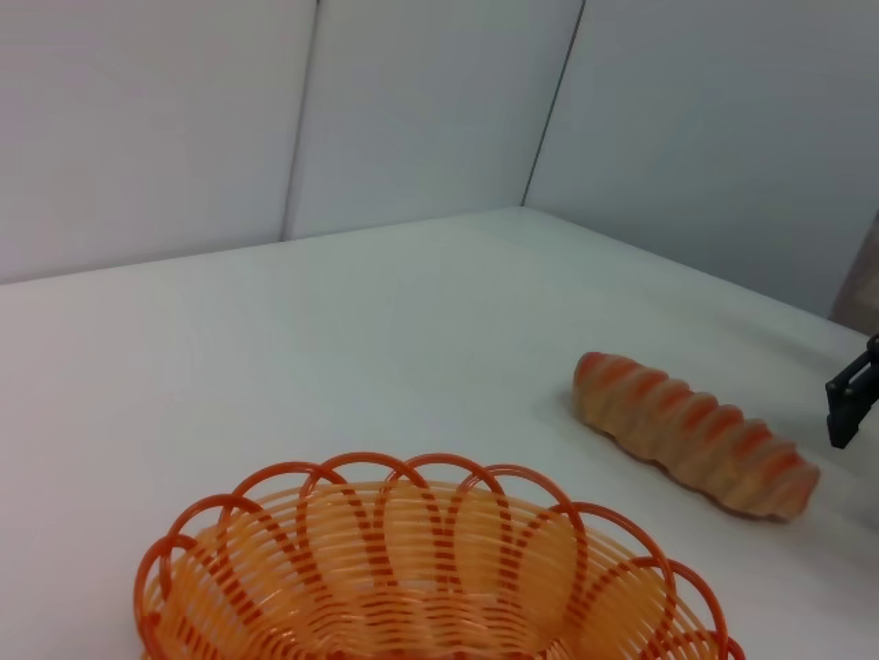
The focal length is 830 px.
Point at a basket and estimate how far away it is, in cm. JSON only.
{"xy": [409, 567], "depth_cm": 32.1}
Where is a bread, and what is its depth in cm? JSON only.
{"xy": [724, 454], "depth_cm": 43.1}
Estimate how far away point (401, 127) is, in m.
0.710
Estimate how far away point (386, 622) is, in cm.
30.2
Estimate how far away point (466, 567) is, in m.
0.325
